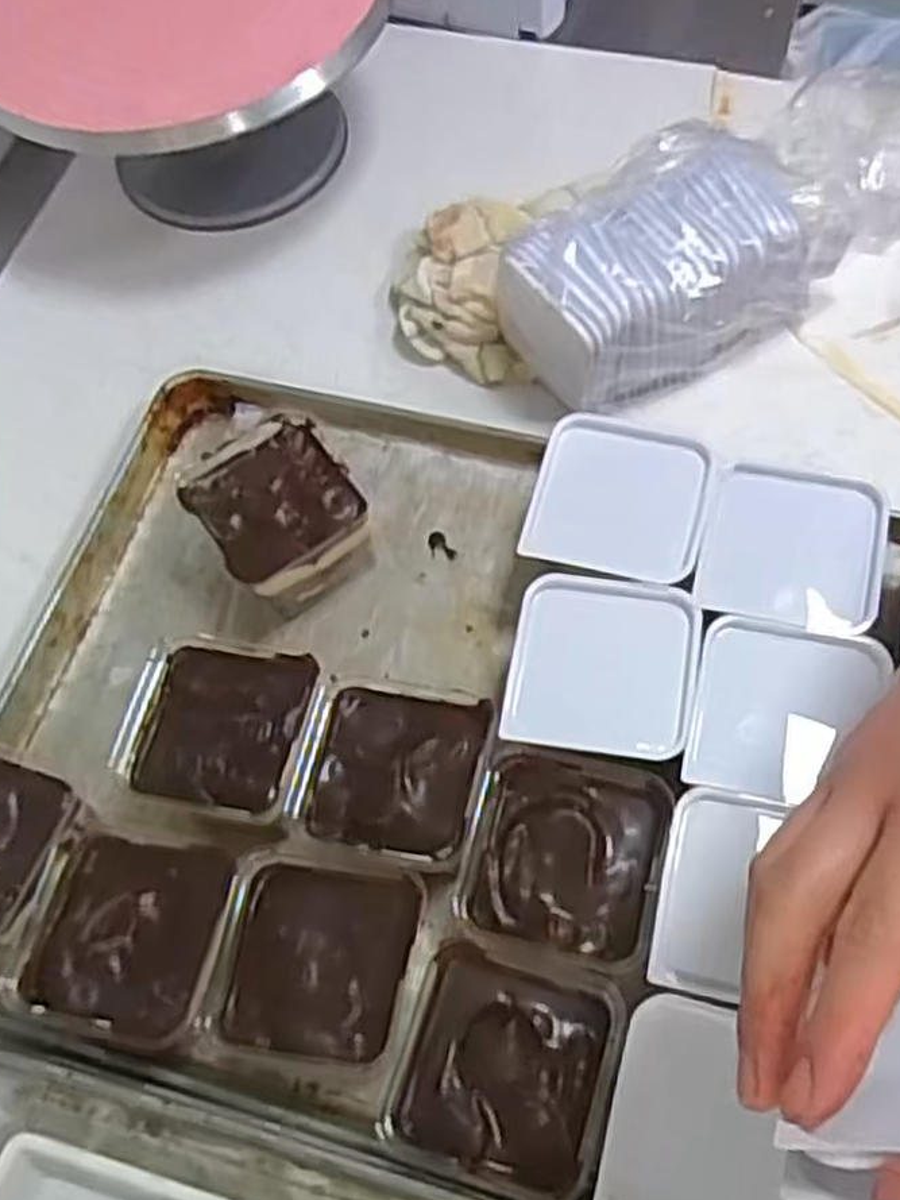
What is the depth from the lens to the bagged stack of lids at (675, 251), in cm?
66.9
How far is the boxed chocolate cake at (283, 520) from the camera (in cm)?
61.4
